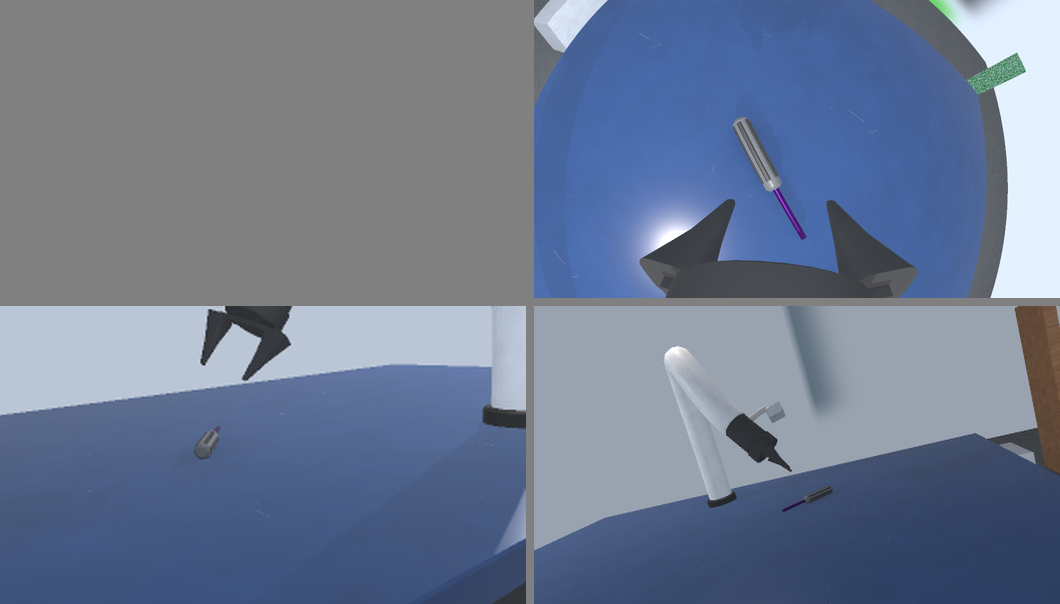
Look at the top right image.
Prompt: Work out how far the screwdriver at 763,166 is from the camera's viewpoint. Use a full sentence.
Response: In camera coordinates, the screwdriver at 763,166 has a depth of 186 millimeters.

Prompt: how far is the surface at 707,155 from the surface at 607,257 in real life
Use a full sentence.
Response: A straight line from the surface at 607,257 to the surface at 707,155 would be 168 millimeters long.

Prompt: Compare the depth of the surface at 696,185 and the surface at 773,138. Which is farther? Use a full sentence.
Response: Out of the surface at 696,185 and the surface at 773,138, the one further from the camera is the surface at 773,138.

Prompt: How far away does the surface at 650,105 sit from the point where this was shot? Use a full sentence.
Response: The surface at 650,105 appears at a camera distance of 177 millimeters.

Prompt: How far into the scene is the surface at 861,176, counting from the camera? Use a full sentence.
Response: The distance from the camera to the surface at 861,176 comes out to 237 millimeters.

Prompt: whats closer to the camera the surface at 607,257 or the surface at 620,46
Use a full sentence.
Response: Depth-wise, of the surface at 607,257 and the surface at 620,46, the nearer is the surface at 607,257.

